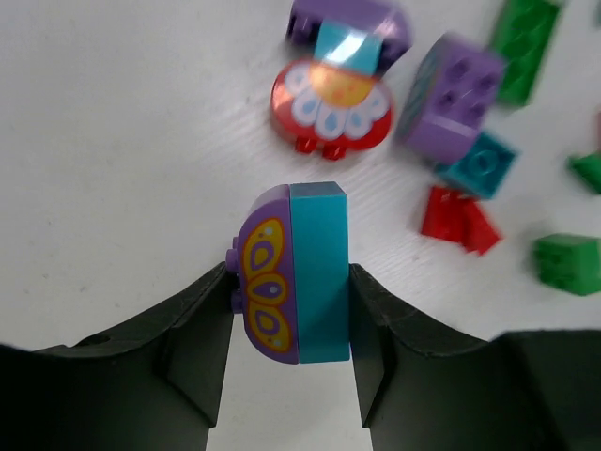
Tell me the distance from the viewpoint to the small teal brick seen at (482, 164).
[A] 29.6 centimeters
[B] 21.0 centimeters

[B]

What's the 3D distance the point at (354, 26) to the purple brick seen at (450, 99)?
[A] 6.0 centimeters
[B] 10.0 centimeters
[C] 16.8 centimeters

[A]

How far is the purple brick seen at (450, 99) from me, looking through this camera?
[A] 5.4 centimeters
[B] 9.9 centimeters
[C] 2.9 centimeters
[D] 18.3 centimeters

[D]

